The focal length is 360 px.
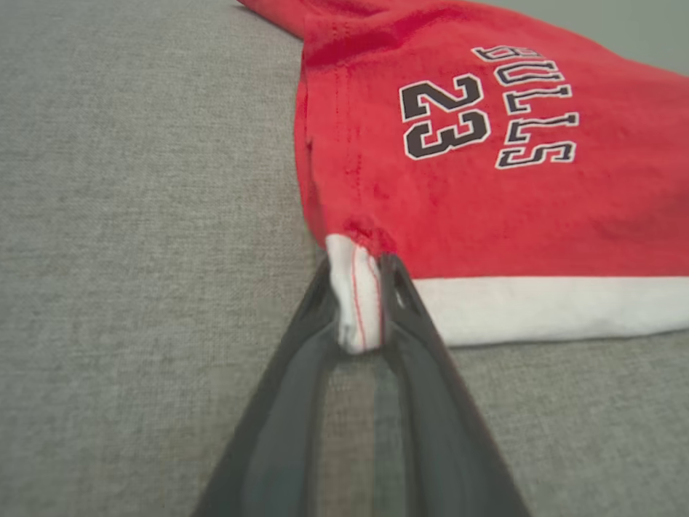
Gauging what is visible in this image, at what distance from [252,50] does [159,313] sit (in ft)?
0.458

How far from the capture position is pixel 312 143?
0.124 m

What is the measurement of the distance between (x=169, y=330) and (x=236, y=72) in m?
0.120

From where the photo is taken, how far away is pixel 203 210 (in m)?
0.106

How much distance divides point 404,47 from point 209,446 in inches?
6.31

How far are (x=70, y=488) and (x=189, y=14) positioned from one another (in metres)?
0.212

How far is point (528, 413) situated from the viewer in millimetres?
88

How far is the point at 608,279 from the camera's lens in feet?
0.359

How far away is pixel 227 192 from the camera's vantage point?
0.367 ft

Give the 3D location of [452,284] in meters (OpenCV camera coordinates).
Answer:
(0.032, 0.008, 0.104)

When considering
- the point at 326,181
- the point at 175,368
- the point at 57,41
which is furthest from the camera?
the point at 57,41

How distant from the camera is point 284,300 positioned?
0.094 m

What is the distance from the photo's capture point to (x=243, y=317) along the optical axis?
9.0 cm

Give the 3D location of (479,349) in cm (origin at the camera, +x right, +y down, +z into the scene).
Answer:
(3.7, 2.5, 9.7)

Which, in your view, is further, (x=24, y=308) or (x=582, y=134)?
(x=582, y=134)

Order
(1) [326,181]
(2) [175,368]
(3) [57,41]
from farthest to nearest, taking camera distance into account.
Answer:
(3) [57,41]
(1) [326,181]
(2) [175,368]

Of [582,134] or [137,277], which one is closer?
[137,277]

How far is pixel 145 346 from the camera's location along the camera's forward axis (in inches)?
3.25

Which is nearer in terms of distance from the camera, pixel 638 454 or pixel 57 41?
pixel 638 454

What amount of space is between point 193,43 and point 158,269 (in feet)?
0.423

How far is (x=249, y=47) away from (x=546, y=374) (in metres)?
0.183

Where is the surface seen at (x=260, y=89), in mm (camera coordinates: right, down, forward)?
(-35, -71, 148)

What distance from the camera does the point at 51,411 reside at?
0.238 feet
